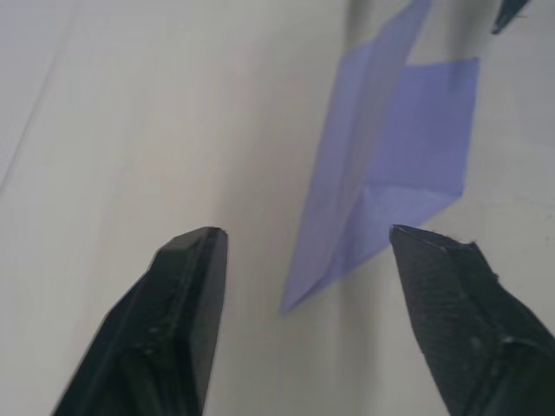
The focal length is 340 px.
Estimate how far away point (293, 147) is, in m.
0.19
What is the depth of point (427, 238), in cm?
8.0
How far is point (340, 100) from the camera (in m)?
0.19
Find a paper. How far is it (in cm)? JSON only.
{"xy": [421, 134], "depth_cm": 17.1}
